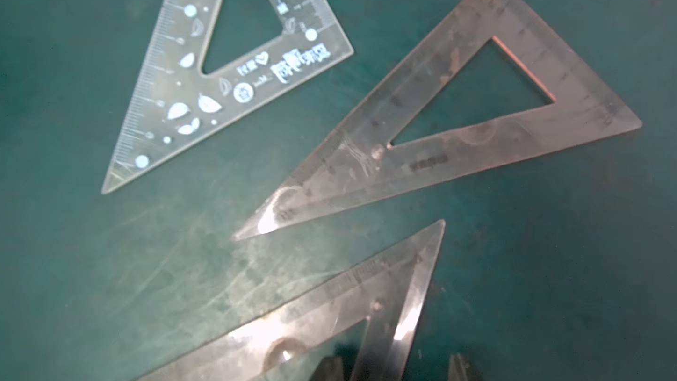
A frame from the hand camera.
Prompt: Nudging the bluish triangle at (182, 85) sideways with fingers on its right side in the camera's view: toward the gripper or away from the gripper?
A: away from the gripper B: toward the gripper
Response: A

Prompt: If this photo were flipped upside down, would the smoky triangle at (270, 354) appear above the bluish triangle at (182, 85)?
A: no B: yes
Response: B

